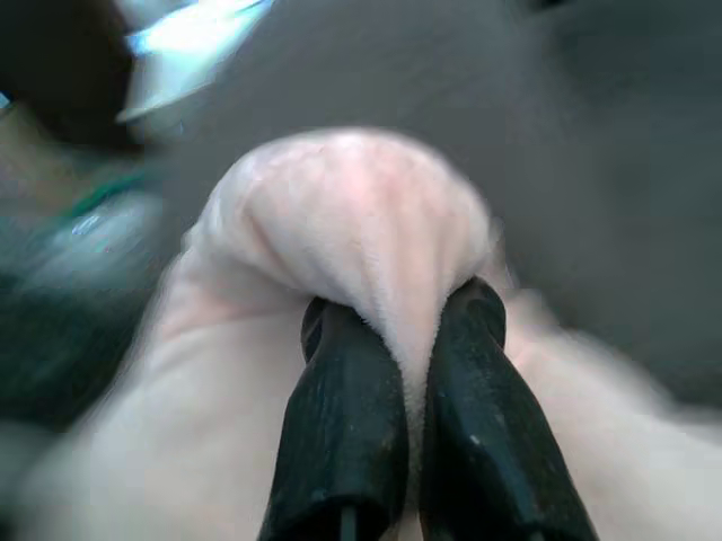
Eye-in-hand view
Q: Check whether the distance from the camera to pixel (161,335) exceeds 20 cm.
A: no
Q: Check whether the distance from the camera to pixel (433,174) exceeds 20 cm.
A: no
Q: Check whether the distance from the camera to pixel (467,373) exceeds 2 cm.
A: yes
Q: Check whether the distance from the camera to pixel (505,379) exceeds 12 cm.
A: no
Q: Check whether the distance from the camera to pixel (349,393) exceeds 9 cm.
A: no
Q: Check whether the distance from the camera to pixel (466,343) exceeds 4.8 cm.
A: yes
